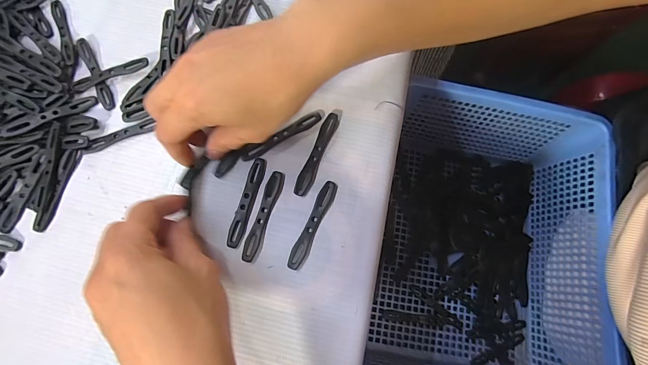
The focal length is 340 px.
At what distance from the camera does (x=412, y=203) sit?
40.7 cm

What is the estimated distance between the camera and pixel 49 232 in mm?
254

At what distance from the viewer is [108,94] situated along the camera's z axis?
0.894 feet

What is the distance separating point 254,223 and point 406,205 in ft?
0.711

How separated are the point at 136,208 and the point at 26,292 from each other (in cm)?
13.0

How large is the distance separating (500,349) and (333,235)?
27.1 centimetres

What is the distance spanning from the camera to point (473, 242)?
1.313 feet

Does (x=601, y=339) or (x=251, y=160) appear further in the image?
(x=601, y=339)

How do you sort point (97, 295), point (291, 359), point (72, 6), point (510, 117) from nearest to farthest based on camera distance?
point (97, 295) → point (291, 359) → point (72, 6) → point (510, 117)

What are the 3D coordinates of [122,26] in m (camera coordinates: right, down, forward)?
(-0.172, -0.133, 0.287)

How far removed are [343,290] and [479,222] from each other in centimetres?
24.4

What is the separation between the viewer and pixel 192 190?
0.256m

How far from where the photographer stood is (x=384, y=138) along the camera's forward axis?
26.1cm

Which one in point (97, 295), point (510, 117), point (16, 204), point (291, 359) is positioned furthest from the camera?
point (510, 117)

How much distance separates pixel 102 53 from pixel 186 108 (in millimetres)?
153

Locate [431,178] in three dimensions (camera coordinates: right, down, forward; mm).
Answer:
(134, -4, 417)

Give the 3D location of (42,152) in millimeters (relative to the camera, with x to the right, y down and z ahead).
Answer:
(-218, -23, 259)

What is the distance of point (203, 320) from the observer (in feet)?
0.551

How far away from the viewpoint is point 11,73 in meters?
0.263

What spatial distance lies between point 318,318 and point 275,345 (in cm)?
3.5

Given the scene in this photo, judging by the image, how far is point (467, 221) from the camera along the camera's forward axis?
0.407m

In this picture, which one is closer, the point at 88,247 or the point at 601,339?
the point at 88,247

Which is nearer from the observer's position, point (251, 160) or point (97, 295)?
point (97, 295)
